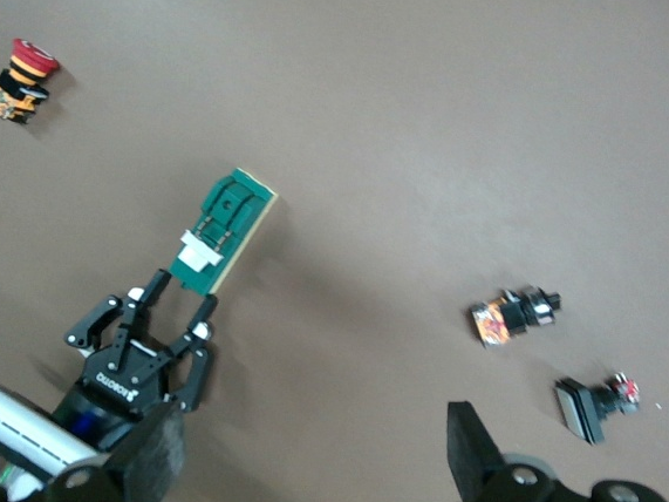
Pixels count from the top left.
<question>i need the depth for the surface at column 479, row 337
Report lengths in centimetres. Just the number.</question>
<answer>42.7</answer>
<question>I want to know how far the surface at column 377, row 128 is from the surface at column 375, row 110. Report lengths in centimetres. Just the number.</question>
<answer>1.7</answer>
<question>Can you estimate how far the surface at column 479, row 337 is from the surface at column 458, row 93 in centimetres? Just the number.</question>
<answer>22.9</answer>
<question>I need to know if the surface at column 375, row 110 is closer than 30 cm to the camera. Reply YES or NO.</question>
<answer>NO</answer>
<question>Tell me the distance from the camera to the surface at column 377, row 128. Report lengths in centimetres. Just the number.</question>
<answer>42.8</answer>
